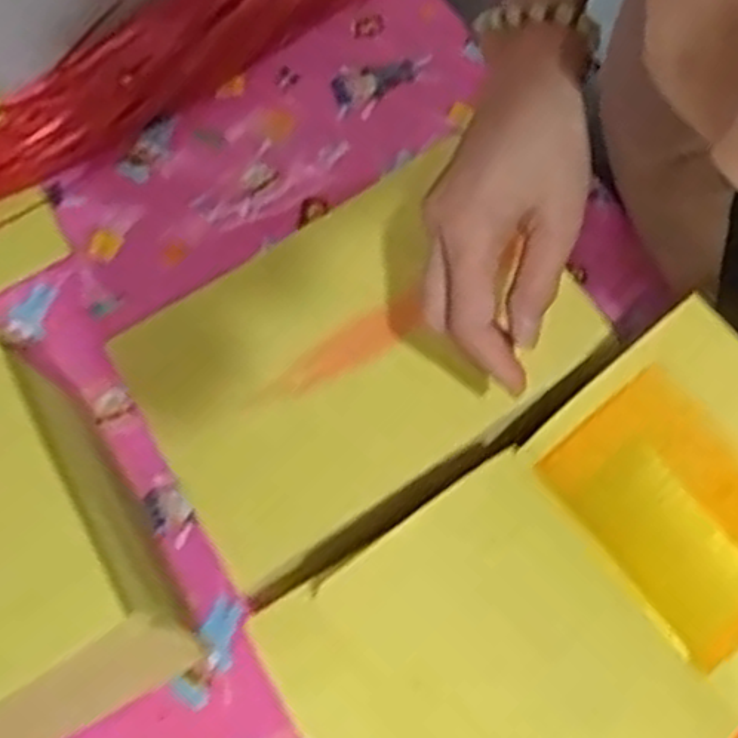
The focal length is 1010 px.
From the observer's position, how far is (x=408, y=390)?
0.56m

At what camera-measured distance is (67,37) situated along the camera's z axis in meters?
0.75

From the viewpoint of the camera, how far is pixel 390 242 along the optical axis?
576 millimetres

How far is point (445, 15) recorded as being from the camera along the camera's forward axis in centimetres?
71.5

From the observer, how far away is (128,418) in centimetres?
66.6

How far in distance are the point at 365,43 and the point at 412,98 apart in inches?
2.26

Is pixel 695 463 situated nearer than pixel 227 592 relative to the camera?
Yes

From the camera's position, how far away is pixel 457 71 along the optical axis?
2.302ft

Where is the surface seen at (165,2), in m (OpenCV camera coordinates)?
(-0.139, -0.259, 0.728)

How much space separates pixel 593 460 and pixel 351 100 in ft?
1.16

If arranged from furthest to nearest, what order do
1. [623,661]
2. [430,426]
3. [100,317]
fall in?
[100,317] > [430,426] > [623,661]

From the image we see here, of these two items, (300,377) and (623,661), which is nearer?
(623,661)

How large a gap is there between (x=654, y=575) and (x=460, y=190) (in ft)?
0.64

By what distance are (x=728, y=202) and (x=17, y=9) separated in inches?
19.97

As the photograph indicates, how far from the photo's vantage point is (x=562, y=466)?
474mm

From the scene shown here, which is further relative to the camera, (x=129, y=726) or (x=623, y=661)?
(x=129, y=726)

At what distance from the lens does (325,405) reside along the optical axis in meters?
0.55

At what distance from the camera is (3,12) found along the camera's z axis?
71.4 cm

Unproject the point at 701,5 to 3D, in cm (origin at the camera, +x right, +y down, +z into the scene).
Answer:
(10.5, -11.6, 30.2)

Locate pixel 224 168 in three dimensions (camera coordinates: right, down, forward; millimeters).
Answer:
(-95, -139, 708)

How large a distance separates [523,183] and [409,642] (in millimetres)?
203

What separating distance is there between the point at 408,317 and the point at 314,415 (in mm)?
73

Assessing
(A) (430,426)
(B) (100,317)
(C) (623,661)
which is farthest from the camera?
(B) (100,317)
